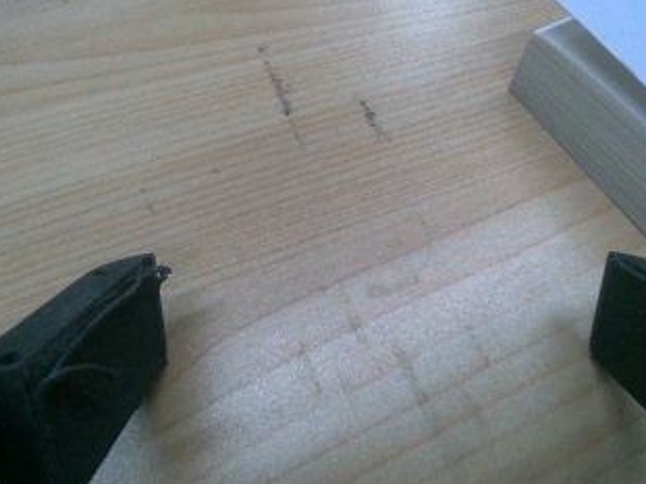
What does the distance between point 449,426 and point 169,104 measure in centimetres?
11.2

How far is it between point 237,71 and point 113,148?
43 millimetres

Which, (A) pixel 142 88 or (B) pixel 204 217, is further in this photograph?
(A) pixel 142 88

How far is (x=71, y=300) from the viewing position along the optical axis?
7.0 cm

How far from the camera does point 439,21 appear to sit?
5.69 inches

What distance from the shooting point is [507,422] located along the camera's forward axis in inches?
3.53

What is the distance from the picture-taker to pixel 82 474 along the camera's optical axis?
65mm

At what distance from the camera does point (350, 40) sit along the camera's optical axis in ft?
0.46

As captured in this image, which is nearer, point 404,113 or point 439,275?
point 439,275

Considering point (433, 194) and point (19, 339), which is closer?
point (19, 339)

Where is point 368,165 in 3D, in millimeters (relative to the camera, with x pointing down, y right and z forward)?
(-20, 12, 119)

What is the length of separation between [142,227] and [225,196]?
22 mm

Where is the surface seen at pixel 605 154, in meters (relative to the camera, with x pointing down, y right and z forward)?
(-0.022, 0.070, 0.109)

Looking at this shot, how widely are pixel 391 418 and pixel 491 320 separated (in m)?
0.03

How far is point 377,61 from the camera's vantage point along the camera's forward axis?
0.14 metres

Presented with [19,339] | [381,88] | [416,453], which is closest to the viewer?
[19,339]

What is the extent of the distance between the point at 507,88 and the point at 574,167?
0.03 metres

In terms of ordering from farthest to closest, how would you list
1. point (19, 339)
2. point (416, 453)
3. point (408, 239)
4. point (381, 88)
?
point (381, 88) > point (408, 239) > point (416, 453) > point (19, 339)

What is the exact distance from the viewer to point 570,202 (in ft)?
0.37

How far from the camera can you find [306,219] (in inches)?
4.42

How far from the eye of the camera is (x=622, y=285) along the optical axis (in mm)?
75

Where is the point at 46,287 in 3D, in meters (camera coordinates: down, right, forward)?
(0.011, -0.065, 0.106)

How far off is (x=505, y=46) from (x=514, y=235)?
6.7cm
